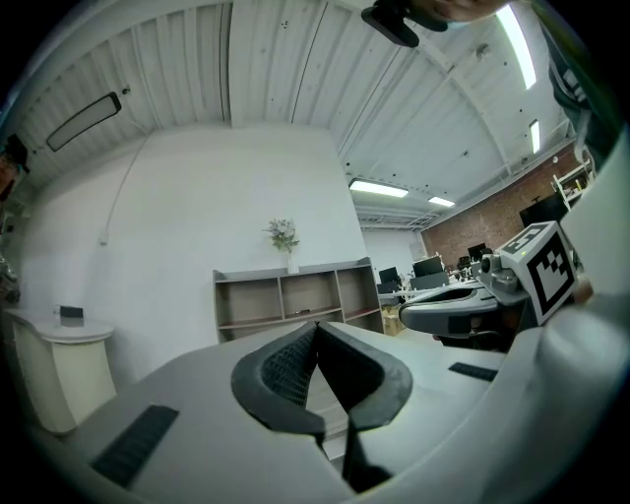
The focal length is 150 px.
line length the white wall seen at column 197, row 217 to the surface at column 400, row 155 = 117 inches
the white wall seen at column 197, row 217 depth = 32 inches
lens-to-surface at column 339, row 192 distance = 48 inches
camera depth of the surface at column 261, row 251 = 35 inches
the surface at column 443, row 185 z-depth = 121 inches
